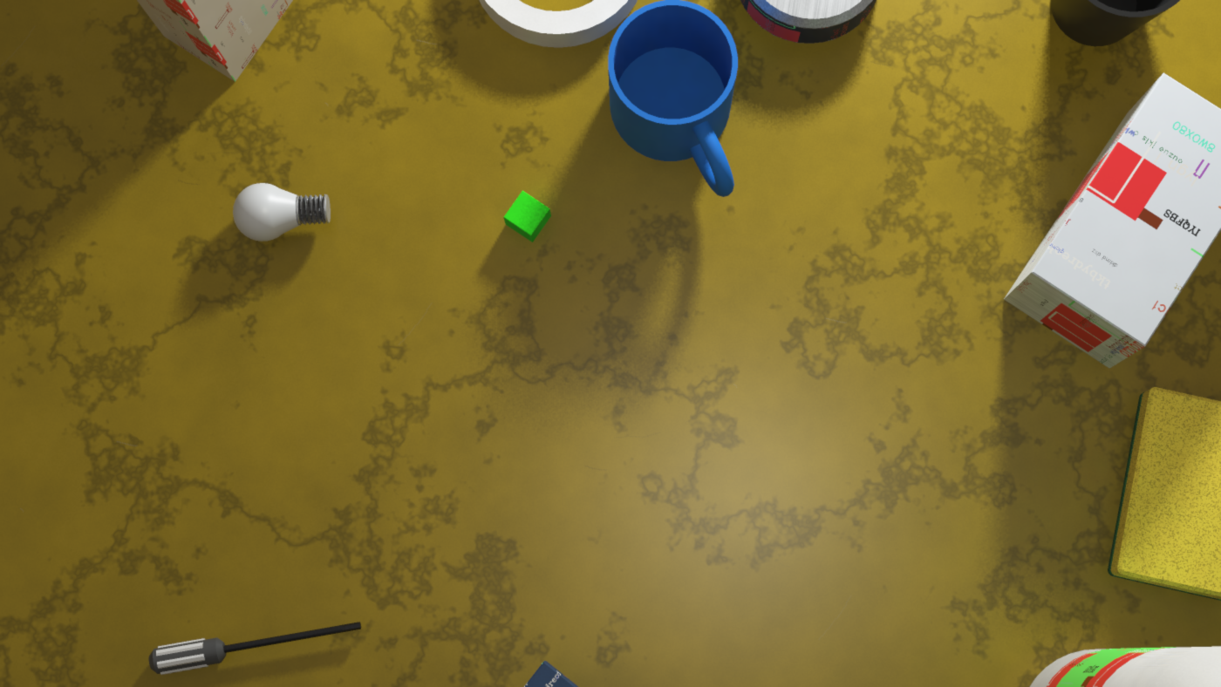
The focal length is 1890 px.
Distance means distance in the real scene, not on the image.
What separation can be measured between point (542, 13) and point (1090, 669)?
46.3 centimetres

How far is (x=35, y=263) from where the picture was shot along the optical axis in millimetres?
1073

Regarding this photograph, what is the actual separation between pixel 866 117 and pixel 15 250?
49.0cm

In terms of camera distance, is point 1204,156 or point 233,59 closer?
point 1204,156

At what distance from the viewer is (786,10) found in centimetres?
105.6

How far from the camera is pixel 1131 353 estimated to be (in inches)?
39.60

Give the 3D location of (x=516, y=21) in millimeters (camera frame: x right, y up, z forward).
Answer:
(-53, 182, 1068)

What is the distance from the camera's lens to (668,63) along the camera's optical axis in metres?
1.084

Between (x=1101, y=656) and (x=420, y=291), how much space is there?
1.366 ft

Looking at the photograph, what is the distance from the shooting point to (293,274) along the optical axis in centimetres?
107.0

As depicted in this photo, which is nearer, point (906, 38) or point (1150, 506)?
point (1150, 506)

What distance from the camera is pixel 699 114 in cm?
100.5

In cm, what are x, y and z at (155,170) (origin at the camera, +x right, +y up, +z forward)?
(-26.0, 9.9, 108.1)

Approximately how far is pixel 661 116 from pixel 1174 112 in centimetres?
28.0

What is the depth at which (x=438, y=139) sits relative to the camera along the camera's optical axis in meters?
1.082

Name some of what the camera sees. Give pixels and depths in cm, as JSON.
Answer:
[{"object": "block", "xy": [527, 216], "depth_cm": 105.5}, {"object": "box", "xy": [1130, 227], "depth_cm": 99.1}]

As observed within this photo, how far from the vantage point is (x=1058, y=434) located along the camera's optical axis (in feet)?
3.445
